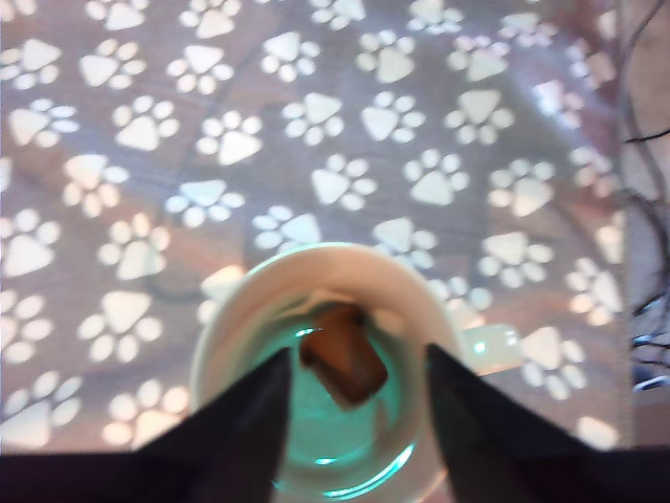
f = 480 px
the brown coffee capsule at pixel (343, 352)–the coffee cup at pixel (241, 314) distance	5 centimeters.
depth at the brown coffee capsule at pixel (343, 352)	20 centimeters.
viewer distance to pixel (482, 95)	27 centimeters.
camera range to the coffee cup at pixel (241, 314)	16 centimeters.
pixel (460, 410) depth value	10 centimeters.
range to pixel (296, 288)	17 centimeters.
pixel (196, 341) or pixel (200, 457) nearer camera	Pixel (200, 457).
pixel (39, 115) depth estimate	24 centimeters.
